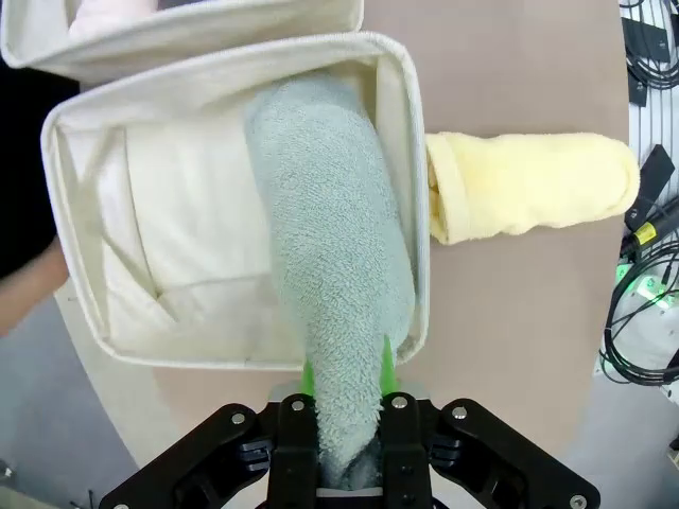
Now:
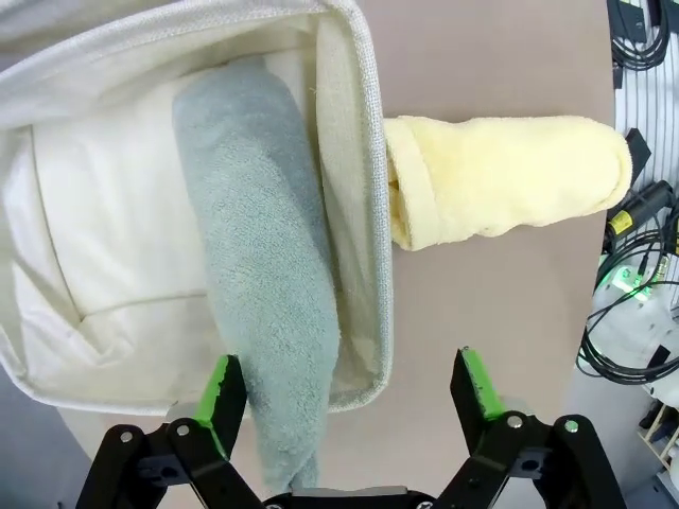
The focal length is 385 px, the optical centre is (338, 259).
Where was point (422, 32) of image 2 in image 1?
[460, 61]
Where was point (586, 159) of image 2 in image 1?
[595, 170]
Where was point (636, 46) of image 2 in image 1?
[659, 66]
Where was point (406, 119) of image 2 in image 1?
[446, 134]
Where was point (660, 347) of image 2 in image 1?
[677, 351]
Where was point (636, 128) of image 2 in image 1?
[660, 145]
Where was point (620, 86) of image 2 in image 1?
[644, 104]
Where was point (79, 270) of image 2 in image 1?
[160, 252]
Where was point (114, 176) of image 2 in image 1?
[199, 173]
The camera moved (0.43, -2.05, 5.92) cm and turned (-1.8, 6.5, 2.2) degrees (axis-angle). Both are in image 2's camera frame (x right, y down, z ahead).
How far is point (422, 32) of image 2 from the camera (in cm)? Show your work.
In image 1: (460, 61)
Lens distortion: too large to triangulate
Estimated depth ≈ 25.8 cm
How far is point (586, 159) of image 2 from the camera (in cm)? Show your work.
In image 1: (595, 170)
Lens distortion: too large to triangulate
Estimated depth ≈ 23.8 cm
